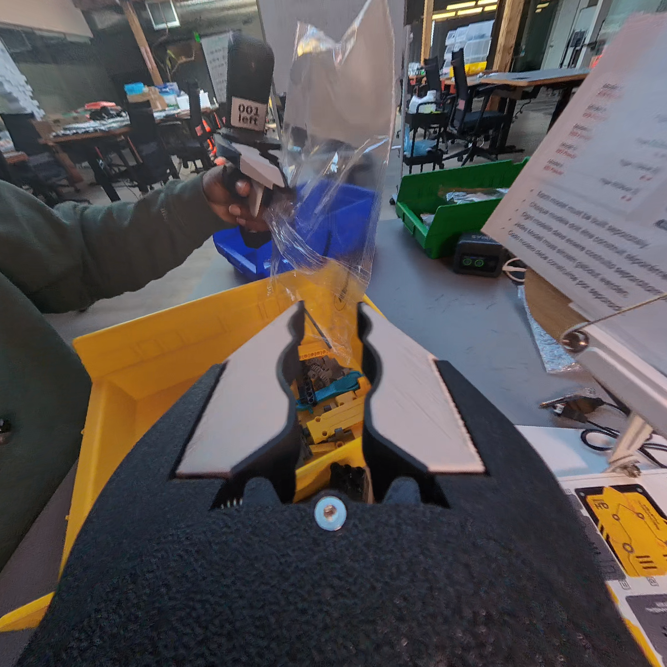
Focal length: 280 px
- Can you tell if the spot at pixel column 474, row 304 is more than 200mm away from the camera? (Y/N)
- Y
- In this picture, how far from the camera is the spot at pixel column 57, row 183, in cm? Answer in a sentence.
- In this image, the depth of the spot at pixel column 57, row 183 is roughly 405.3cm.
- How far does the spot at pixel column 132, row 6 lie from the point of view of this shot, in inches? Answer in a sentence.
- In this image, the depth of the spot at pixel column 132, row 6 is roughly 191.6in.
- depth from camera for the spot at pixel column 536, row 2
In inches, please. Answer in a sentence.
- The z-distance from the camera to the spot at pixel column 536, row 2 is 185.6in.
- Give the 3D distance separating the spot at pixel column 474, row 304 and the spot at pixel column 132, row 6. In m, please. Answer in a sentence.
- Measured in 3D, the distance from the spot at pixel column 474, row 304 to the spot at pixel column 132, row 6 is 8.087m.
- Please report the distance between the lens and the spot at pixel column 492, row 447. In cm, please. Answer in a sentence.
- The depth of the spot at pixel column 492, row 447 is 6.8cm.
